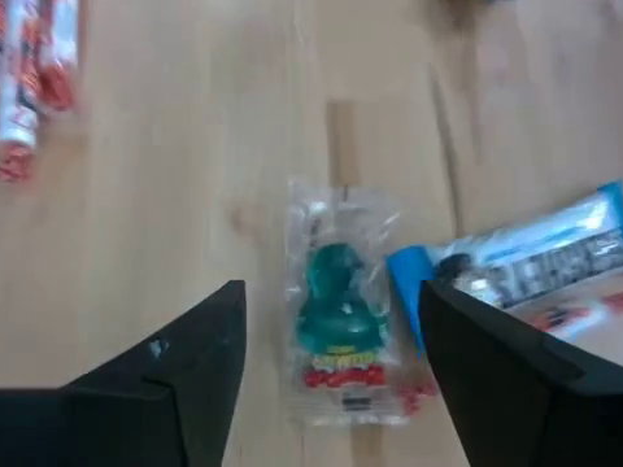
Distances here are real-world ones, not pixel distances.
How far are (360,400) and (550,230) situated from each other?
0.085 m

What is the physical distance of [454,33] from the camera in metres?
0.176

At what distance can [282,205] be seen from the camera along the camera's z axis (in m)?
0.149

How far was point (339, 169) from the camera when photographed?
0.155 meters

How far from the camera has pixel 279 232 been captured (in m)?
0.147

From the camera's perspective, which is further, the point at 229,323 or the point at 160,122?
the point at 160,122

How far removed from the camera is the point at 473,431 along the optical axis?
8.3cm

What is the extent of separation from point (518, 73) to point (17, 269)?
20.0 centimetres

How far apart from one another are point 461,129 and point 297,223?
7.4 cm

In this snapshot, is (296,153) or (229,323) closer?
(229,323)

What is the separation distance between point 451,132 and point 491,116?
1.9 centimetres

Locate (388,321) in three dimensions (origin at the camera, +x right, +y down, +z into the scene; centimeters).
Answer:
(2.6, 2.9, 14.1)

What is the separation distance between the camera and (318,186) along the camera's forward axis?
152mm

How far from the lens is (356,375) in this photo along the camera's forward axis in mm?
136

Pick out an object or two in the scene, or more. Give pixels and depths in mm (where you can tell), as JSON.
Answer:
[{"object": "blue-and-white bar", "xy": [535, 265], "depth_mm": 140}, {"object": "clear-wrapped teal-and-red sweet", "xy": [338, 311]}]

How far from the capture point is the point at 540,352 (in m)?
0.070

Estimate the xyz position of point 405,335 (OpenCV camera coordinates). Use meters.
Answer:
(0.031, 0.034, 0.140)

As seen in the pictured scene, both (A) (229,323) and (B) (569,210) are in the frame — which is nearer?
(A) (229,323)
